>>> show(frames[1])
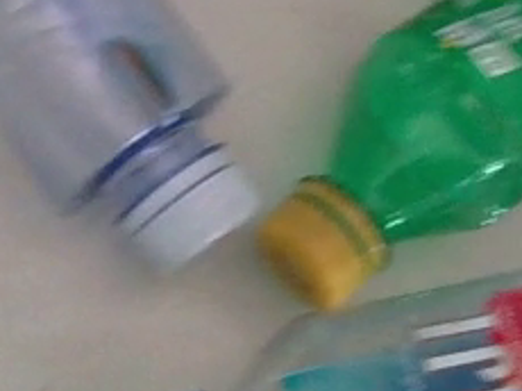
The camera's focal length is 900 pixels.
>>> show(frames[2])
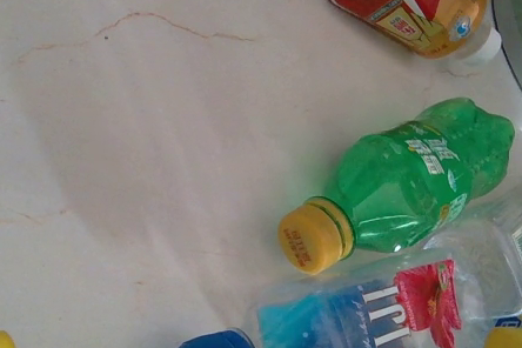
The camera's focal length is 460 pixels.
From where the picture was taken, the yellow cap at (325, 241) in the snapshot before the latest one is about 0.22 m away.
